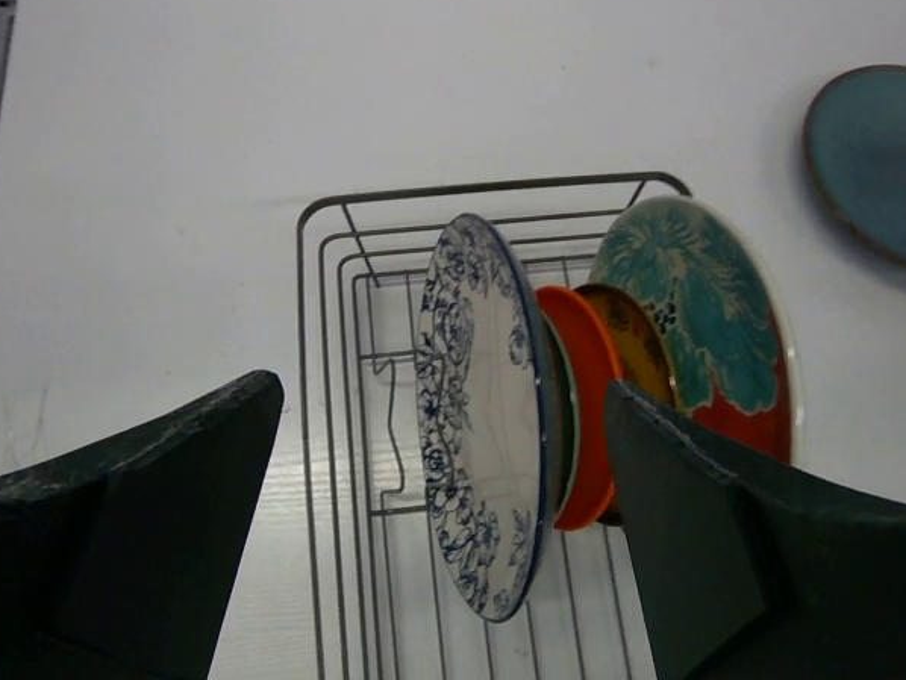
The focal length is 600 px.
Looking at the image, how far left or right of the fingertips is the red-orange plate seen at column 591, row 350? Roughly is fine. 8 centimeters to the right.
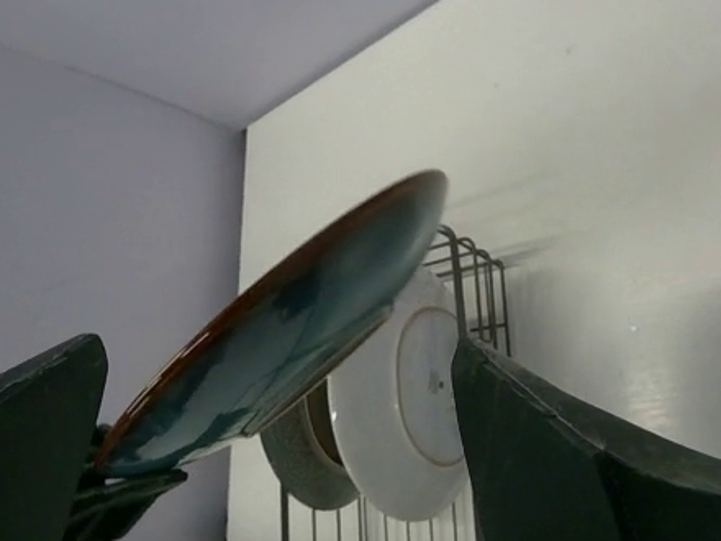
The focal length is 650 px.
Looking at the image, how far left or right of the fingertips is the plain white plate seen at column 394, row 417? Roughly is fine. 7 centimeters to the right.
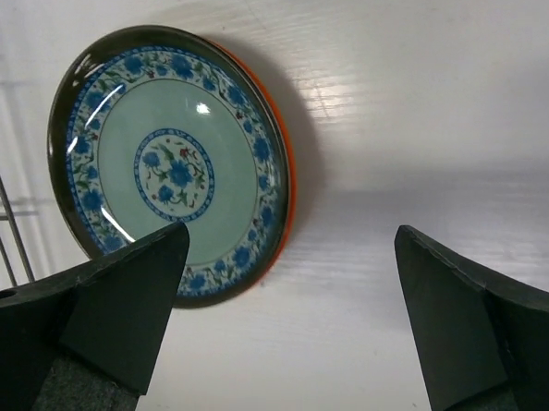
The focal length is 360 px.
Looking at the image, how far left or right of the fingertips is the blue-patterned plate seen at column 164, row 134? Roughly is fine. 7 centimeters to the left.
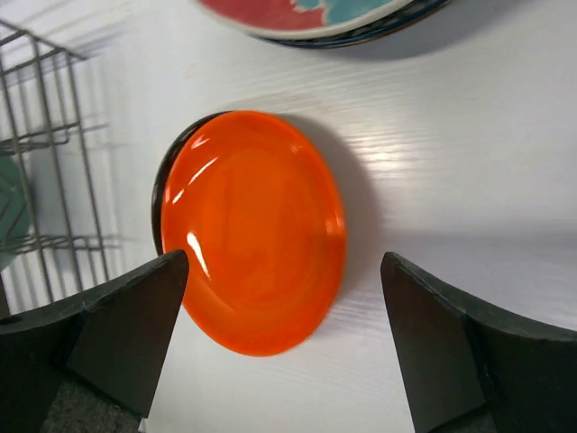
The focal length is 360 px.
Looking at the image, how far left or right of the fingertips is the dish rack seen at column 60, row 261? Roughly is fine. 24 centimeters to the left.
